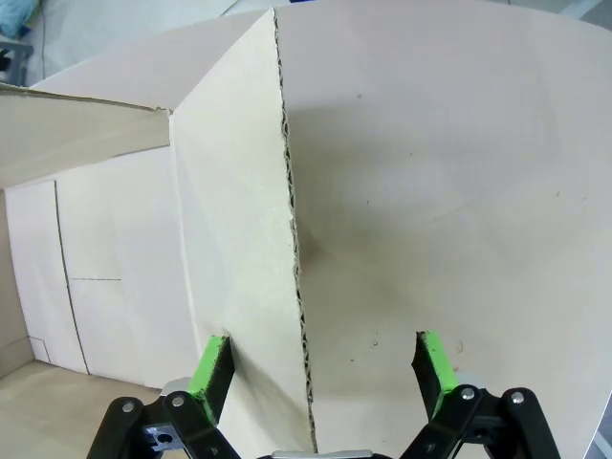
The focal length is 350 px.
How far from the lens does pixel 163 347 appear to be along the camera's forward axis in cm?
27.9

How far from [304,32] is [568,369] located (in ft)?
1.221

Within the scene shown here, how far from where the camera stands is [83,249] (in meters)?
0.296

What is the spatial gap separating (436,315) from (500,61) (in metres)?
0.209

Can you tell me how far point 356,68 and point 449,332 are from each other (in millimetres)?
221

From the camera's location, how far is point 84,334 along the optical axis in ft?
1.018

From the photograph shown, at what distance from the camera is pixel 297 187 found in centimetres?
27.1

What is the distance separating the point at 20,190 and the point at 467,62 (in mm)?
461

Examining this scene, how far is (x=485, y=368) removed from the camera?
0.253 metres

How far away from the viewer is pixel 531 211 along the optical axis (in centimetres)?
22.7

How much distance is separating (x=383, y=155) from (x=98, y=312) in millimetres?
300

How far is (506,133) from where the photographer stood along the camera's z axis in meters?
0.224

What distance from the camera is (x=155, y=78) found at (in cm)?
29.1

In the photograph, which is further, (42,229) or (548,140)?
(42,229)

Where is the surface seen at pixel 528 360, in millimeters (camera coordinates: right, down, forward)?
(195, 102, 241)

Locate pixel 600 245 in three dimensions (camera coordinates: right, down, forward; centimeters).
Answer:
(24.7, 0.4, 21.1)

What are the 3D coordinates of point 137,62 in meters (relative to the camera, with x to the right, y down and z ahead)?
(-0.165, -0.179, 0.295)

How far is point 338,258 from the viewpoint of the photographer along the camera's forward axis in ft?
0.893

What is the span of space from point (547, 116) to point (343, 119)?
0.541ft
